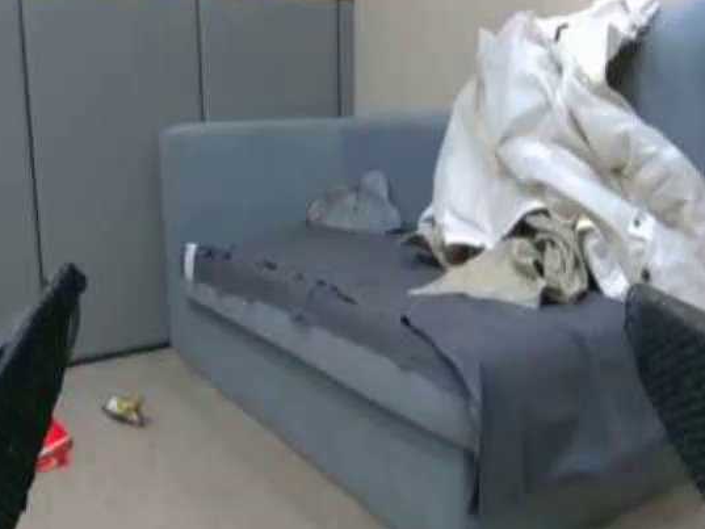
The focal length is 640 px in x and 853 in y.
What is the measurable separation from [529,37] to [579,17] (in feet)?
0.327

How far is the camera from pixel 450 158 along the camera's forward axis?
1449 millimetres

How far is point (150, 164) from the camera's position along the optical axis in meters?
1.844

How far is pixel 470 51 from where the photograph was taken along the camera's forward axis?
5.719 feet

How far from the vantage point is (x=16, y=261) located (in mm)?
1681

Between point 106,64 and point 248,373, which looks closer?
point 248,373

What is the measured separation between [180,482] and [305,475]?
0.802 feet

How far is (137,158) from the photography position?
1.822 metres

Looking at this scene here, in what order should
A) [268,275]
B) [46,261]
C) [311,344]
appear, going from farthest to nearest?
1. [46,261]
2. [268,275]
3. [311,344]

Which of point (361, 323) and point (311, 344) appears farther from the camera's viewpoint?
point (311, 344)

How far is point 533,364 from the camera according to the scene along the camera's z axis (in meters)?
0.904

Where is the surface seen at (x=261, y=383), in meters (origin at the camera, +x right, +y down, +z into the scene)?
(-0.203, 0.201, 1.402)

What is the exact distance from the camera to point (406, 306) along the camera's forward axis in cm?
102.6

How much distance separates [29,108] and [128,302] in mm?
483

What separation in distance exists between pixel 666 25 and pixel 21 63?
4.916 feet

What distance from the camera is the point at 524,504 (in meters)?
0.943

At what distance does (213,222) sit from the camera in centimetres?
178.6

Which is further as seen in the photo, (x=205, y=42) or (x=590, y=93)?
(x=205, y=42)

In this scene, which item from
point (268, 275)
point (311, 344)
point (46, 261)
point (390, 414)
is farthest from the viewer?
point (46, 261)

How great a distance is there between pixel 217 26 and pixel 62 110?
1.592ft

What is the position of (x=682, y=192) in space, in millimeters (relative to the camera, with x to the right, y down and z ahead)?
(542, -87, 1097)

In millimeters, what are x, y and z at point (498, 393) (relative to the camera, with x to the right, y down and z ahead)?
(194, 131, 866)

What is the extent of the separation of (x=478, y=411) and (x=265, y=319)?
58.1 centimetres
